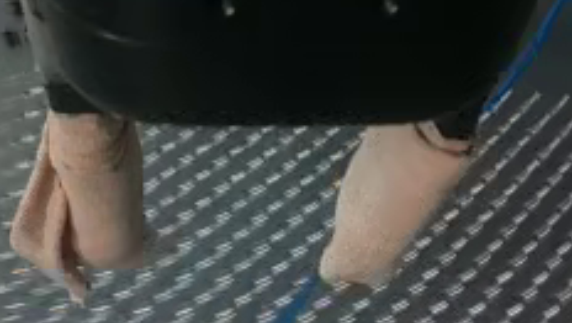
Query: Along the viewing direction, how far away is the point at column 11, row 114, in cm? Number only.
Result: 42.8
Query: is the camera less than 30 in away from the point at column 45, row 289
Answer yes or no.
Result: Yes.
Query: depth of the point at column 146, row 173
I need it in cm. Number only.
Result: 41.8
